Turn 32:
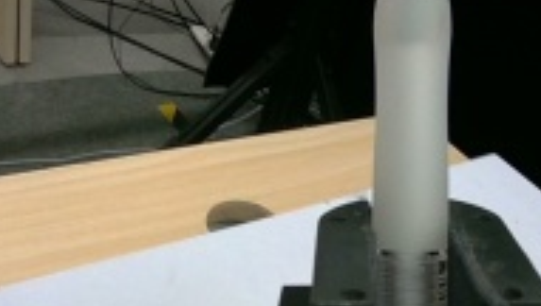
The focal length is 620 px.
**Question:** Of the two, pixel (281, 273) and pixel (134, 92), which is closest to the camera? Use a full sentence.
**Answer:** In the depth comparison of pixel (281, 273) and pixel (134, 92), the closer one is pixel (281, 273).

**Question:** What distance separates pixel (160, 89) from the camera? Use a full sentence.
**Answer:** The distance between the camera and pixel (160, 89) comes out to 1755 mm.

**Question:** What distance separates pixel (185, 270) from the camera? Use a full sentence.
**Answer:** The estimated depth of pixel (185, 270) from the camera is 325 mm.

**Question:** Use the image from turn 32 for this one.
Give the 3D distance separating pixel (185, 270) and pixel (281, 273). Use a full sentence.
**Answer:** Measured in 3D, the distance from pixel (185, 270) to pixel (281, 273) is 52 mm.

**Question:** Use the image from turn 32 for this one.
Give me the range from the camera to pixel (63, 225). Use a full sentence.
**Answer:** The distance from the camera to pixel (63, 225) is 359 mm.

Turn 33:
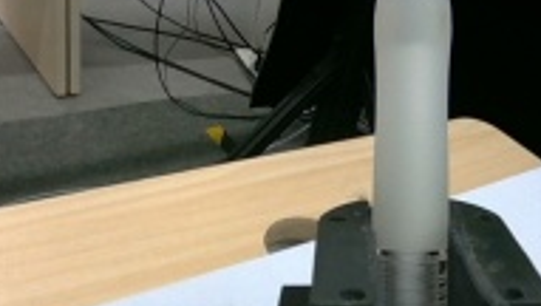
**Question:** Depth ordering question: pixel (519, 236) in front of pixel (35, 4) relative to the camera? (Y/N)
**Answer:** Y.

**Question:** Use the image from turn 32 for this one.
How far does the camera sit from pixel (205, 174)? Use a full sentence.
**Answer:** From where the picture was taken, pixel (205, 174) is about 427 mm away.

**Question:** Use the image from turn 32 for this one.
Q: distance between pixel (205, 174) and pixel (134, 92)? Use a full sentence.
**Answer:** Between pixel (205, 174) and pixel (134, 92), the distance is 1344 mm.

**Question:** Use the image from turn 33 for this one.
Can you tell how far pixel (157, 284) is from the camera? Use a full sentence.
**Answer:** The estimated depth of pixel (157, 284) from the camera is 303 mm.

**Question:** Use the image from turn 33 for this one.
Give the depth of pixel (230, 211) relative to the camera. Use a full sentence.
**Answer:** Pixel (230, 211) sits 359 mm from the camera.

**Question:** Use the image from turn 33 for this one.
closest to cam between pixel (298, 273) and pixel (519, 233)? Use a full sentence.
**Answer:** When pixel (298, 273) and pixel (519, 233) are compared by distance to the camera, the closer is pixel (298, 273).

